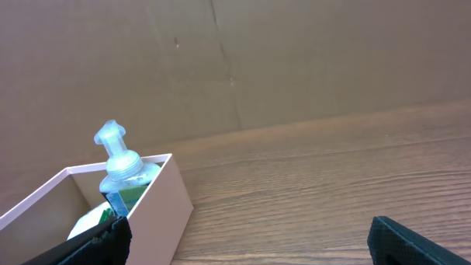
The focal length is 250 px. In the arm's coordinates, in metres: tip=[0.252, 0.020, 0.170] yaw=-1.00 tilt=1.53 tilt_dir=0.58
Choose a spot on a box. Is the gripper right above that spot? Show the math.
Box: at (36, 224)
Spot straight below the gripper: below the picture
Error right in the picture ≈ -0.320 m
Error up in the picture ≈ 0.181 m
Picture right, in the arm's axes = (cos(yaw), sin(yaw)) = (cos(-1.00), sin(-1.00)) = (0.540, -0.841)
Picture up, in the arm's axes = (-sin(yaw), cos(yaw)) = (0.841, 0.540)
Move = error right × picture right + error up × picture up = -0.320 × (0.540, -0.841) + 0.181 × (0.841, 0.540) = (-0.021, 0.367) m
New position = tip + move = (0.252, 0.020) + (-0.021, 0.367) = (0.231, 0.387) m
Distance to move = √((-0.021)² + 0.367²) = 0.368 m
Lined up (within 0.02 m)? 0.368 ≥ 0.02, so no
